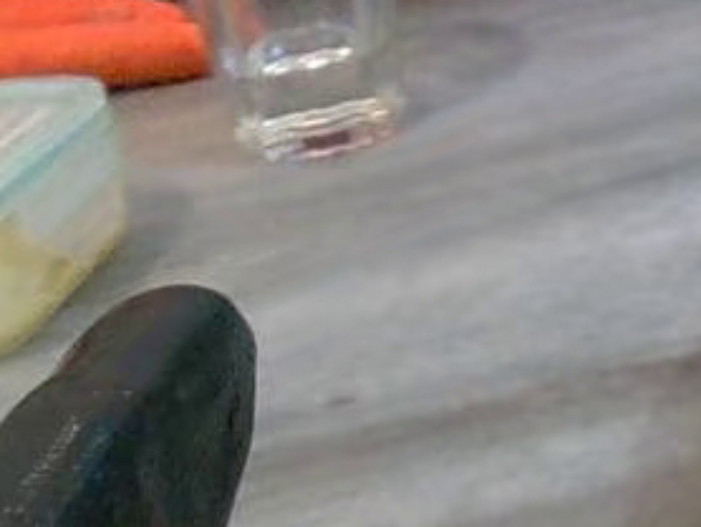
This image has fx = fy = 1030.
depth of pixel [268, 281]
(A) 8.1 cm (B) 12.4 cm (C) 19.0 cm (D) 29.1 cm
(D) 29.1 cm
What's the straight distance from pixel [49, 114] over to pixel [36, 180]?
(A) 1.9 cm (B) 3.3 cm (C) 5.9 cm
(B) 3.3 cm
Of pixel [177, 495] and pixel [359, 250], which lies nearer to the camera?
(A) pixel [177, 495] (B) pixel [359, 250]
(A) pixel [177, 495]
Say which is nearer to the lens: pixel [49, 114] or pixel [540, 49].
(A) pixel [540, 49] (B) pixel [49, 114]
(B) pixel [49, 114]
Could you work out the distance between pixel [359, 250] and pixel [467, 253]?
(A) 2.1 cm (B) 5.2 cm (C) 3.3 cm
(C) 3.3 cm
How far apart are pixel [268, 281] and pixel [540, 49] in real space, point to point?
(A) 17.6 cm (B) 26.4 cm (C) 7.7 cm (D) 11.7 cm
(A) 17.6 cm
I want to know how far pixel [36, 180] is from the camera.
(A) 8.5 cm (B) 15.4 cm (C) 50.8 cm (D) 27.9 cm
(D) 27.9 cm
